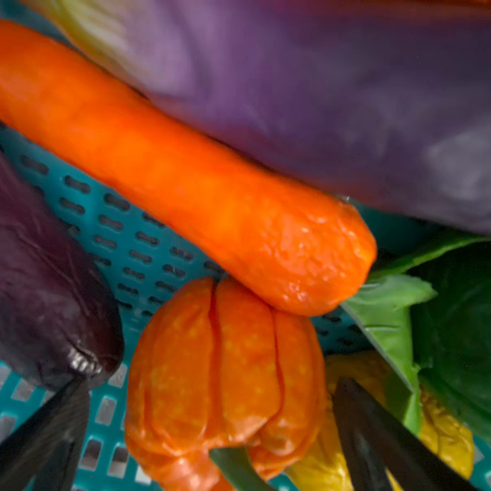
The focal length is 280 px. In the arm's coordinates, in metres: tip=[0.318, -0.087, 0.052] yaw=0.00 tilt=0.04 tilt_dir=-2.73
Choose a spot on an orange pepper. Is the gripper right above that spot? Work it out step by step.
Orange pepper: pixel (223, 365)
Where the gripper would land: (208, 393)
Gap right in the image ≈ 0.004 m
Gap up in the image ≈ 0.025 m
Image right, in the arm's axes = (cos(yaw), sin(yaw)) = (cos(0.00), sin(0.00)) = (1.000, 0.000)
Image up, in the arm's axes = (-sin(yaw), cos(yaw)) = (0.000, 1.000)
Move = gap right · image right + gap up · image up = 0.004 · (1.000, 0.000) + 0.025 · (0.000, 1.000) = (0.004, 0.025) m
New position = tip + move = (0.318, -0.087) + (0.004, 0.025) = (0.322, -0.062) m
Distance to move = √(0.004² + 0.025²) = 0.025 m
Lined up (within 0.02 m)? 0.025 ≥ 0.02, so no
